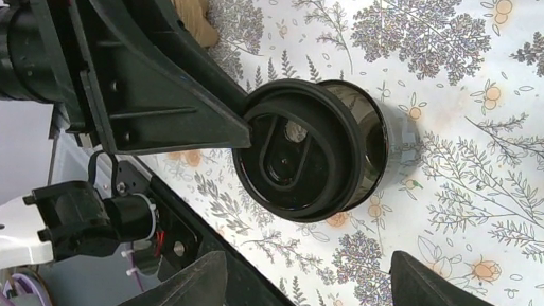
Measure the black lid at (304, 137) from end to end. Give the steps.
Physical span ≈ 8.2 cm
Edge pixels: (283, 217), (319, 86)
Apparent span = √((319 - 283)² + (217 - 86)²) = 136 px
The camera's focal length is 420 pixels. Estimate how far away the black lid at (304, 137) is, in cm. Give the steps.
Distance = focal length × physical span / apparent span = 420 × 8.2 / 136 = 25.3 cm
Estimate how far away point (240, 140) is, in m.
0.245
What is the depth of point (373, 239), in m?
0.378
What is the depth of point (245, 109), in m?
0.256
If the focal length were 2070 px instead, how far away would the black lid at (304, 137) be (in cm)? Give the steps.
Distance = focal length × physical span / apparent span = 2070 × 8.2 / 136 = 124.8 cm
